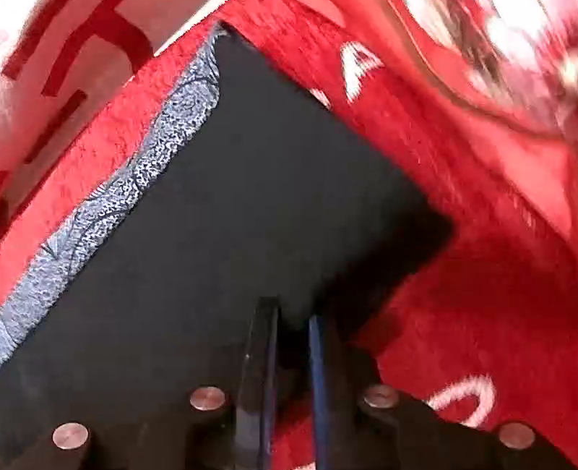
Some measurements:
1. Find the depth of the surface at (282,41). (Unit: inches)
7.5 in
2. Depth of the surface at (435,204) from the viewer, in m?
0.148 m
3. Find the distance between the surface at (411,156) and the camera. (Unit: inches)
6.1 in
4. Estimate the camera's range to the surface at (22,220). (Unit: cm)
26.3 cm
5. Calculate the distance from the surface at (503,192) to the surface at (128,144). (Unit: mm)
192 mm
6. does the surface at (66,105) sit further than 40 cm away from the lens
No
